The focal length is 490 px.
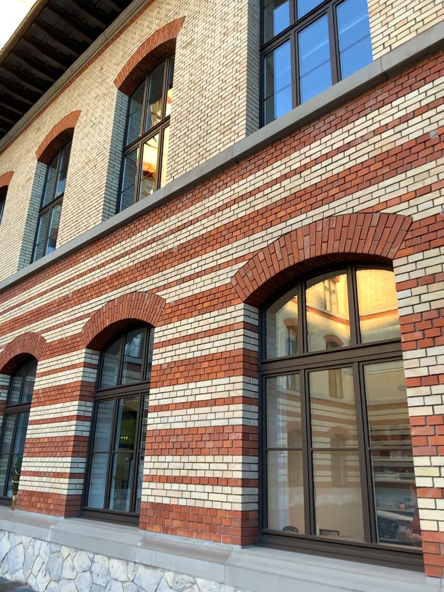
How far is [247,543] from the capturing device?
4.43 metres

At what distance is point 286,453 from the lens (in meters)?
4.67

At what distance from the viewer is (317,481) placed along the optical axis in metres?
4.44

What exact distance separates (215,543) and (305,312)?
2.34m

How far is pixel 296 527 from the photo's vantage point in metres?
4.36

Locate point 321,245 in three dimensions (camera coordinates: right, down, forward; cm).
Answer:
(97, -43, 472)

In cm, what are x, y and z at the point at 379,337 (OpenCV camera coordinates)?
(138, 42, 428)

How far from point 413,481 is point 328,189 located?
2710 mm

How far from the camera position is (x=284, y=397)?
4863 millimetres

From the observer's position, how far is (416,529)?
11.4ft

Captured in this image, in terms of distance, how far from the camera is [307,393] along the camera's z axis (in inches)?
186

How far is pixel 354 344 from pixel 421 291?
2.79ft

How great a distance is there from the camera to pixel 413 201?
4098 mm

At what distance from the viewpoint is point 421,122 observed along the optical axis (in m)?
4.26

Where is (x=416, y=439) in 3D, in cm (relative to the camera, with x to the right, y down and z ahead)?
(142, 108, 356)
